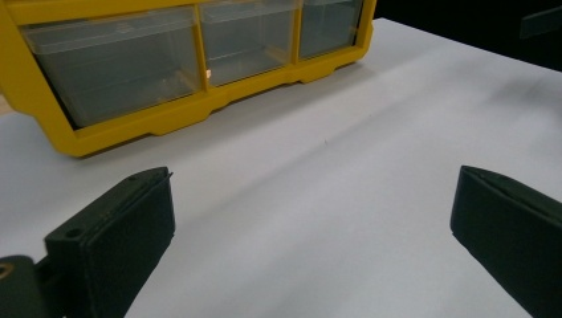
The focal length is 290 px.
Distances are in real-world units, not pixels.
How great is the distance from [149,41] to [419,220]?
0.844 feet

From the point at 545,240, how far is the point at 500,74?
476mm

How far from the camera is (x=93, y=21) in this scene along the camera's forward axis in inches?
7.80

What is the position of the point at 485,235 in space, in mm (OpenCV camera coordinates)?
(56, 21, 78)

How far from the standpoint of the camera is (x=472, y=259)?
0.194 m

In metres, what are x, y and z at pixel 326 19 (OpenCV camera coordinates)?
(0.056, -0.172, 0.352)

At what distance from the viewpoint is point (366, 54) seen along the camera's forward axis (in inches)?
18.02

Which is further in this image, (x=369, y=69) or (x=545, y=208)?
(x=369, y=69)

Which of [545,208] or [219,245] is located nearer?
[545,208]

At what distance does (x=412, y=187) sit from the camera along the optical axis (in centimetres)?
24.1

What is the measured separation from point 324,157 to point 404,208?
0.267 ft

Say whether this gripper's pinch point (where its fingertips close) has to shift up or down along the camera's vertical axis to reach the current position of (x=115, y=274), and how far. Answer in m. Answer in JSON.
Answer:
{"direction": "down", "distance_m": 0.019}

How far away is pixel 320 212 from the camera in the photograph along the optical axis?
0.217 metres

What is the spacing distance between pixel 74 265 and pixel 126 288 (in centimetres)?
1.7

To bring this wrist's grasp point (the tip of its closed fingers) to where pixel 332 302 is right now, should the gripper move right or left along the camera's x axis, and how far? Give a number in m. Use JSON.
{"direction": "right", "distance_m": 0.020}

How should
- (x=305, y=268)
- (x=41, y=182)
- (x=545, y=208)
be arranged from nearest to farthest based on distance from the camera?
(x=545, y=208) < (x=305, y=268) < (x=41, y=182)

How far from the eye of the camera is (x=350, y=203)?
0.738ft

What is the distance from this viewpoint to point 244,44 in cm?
29.5

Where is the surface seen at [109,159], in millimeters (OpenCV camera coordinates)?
(-148, 0, 247)

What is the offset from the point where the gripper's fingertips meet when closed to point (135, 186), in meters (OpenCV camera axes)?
(-0.049, 0.000, -0.036)

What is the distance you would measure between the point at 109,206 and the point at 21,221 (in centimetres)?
19.2

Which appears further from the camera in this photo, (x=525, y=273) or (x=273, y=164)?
(x=273, y=164)

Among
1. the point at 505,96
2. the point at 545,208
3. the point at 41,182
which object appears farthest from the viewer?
the point at 505,96

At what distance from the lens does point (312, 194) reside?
0.754 ft

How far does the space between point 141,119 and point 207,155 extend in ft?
0.214

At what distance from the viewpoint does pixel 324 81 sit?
1.248 ft

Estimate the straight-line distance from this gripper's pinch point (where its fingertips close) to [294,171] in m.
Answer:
0.134
